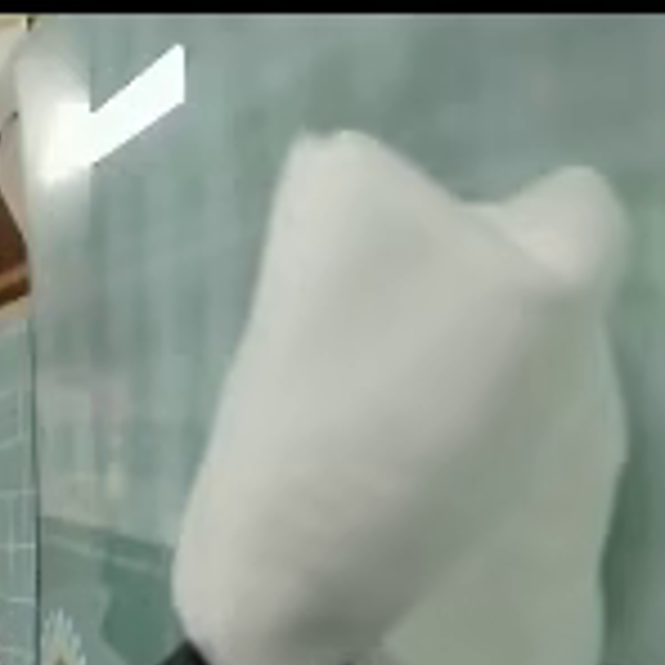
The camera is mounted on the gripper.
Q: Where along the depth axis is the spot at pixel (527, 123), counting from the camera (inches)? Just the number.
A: 14.0
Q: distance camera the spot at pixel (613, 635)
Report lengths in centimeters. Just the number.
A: 32.2
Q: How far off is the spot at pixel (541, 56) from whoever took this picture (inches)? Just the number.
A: 13.8
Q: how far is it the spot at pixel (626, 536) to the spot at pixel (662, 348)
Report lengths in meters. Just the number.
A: 0.058
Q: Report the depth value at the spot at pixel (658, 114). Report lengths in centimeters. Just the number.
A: 31.1
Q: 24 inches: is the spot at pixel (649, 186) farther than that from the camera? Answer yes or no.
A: No
